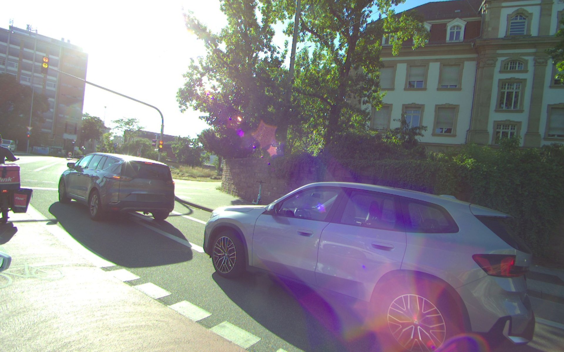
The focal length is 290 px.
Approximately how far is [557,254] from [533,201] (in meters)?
1.48

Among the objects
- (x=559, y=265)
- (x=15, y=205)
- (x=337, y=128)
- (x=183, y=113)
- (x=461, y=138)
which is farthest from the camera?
(x=461, y=138)

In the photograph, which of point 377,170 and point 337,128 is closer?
point 377,170

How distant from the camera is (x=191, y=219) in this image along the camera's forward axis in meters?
9.40

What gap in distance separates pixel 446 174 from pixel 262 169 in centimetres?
899

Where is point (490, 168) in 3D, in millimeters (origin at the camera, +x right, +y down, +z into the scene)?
(5936, -433, 8320)

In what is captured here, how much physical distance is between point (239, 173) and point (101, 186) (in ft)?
37.5

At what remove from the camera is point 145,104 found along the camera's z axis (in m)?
19.1

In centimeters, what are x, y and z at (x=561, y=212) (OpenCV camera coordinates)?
(711, 71, 739)

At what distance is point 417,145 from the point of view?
1342 centimetres

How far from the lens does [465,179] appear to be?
8686mm

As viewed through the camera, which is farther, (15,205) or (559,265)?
(559,265)

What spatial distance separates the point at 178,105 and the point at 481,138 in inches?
1018

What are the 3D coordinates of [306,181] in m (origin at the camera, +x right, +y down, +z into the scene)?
(1.02, -0.09, 12.76)

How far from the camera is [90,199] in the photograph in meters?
7.28

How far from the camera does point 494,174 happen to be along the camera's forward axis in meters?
8.18

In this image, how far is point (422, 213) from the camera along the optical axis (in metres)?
4.16

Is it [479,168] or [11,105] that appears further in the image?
[11,105]

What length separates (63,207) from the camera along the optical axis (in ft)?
27.8

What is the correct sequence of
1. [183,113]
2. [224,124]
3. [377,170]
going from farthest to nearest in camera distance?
[224,124], [183,113], [377,170]

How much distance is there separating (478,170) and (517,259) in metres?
6.96

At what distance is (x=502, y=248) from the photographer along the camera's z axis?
263 centimetres

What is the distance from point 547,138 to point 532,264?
3016cm
